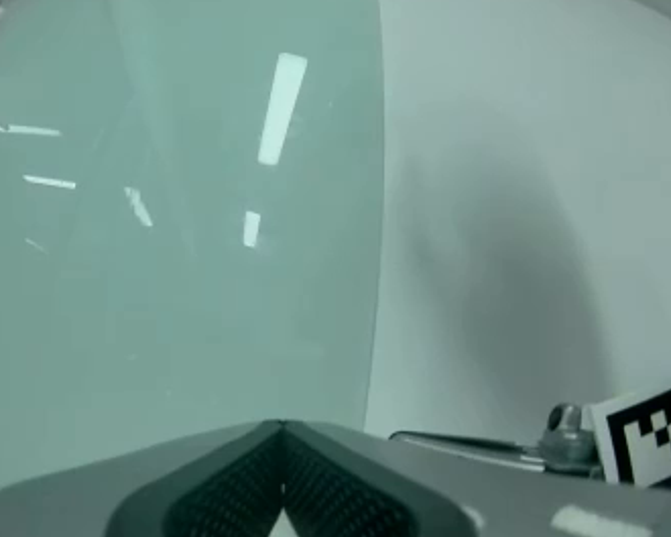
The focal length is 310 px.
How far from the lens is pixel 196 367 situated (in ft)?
1.22

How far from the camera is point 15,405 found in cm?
31.1

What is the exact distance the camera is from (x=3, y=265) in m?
0.33

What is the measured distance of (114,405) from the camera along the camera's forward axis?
34.3 cm

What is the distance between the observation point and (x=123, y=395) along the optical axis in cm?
34.7

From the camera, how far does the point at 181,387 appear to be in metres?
0.36

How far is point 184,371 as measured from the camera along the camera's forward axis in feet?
1.21

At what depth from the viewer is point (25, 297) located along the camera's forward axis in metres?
0.33
